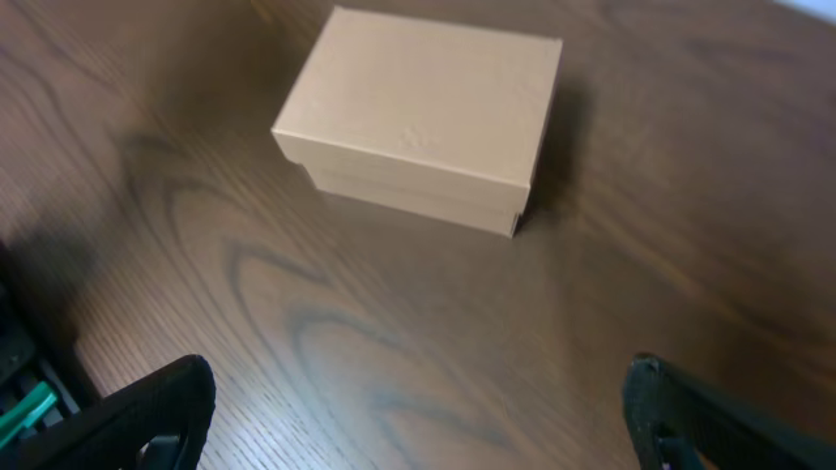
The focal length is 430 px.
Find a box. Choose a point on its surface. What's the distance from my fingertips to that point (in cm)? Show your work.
Where the fingertips would meet: pixel (413, 388), depth ≈ 9.5 cm
Box: pixel (410, 123), depth ≈ 30.6 cm
Forward = object depth - fingertip depth = 30.6 - 9.5 = 21.1 cm
Right of the fingertips ≈ -0.2 cm
Down from the fingertips ≈ -11.4 cm
Total distance = √(forward² + right² + down²) = √(21.1² + (-0.2)² + (-11.4)²) = 24.0 cm
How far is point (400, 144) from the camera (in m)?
0.30
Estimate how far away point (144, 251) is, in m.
0.41
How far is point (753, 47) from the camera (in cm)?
42.6
